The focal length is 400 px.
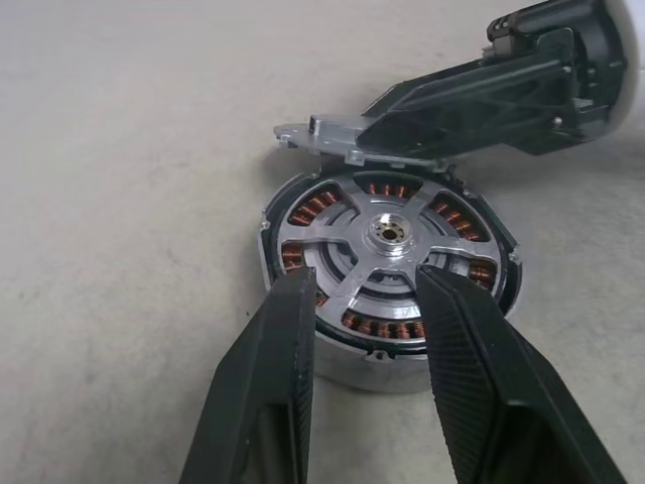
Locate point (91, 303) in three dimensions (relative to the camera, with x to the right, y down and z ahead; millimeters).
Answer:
(-70, 18, 121)

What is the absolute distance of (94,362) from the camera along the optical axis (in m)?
0.108

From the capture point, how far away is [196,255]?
133 mm

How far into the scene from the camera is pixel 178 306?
12.0 centimetres

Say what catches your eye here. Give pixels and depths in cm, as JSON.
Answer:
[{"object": "motor housing", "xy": [369, 363], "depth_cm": 9.2}, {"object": "spoked rotor", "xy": [388, 233], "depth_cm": 11.7}, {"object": "lid", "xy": [352, 137], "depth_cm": 13.2}]

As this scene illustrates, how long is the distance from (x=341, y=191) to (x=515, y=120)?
5.6cm

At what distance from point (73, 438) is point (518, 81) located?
147 millimetres

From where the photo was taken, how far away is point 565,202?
153 mm

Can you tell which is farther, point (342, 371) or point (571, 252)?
point (571, 252)

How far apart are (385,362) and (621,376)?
0.228 feet

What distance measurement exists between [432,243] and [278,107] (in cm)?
11.1

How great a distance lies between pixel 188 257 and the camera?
0.435ft

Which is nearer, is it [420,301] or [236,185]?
[420,301]

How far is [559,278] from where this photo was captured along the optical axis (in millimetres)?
130

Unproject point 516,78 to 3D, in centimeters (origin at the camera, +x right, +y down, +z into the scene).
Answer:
(5.4, -4.6, 10.8)

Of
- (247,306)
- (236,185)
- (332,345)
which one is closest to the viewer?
(332,345)

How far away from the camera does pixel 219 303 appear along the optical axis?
121 mm

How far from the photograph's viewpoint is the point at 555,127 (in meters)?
0.117
